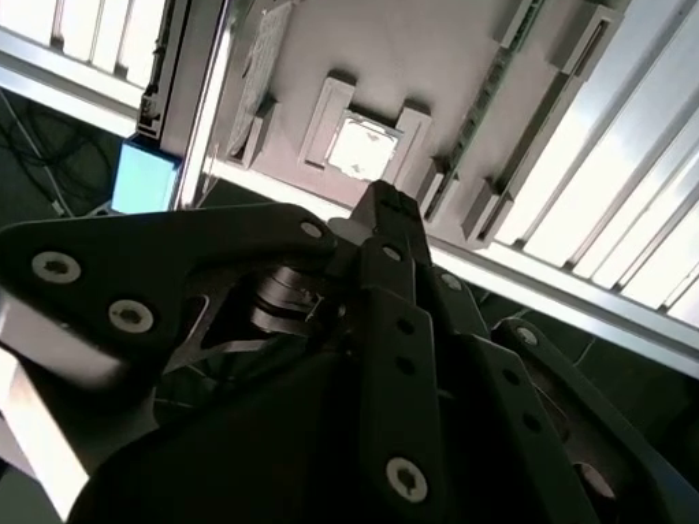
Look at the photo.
- far object the disk located at x=183, y=56 vs pixel x=138, y=316: the disk located at x=183, y=56
- depth at pixel x=74, y=316: 68 mm
- further back: pixel x=588, y=45 or pixel x=513, y=386: pixel x=588, y=45
- distance between pixel x=417, y=357 and the disk located at x=183, y=56: 128 mm
- depth of pixel x=417, y=357: 89 mm
- measured distance pixel x=74, y=316 to pixel x=138, y=316: 8 mm
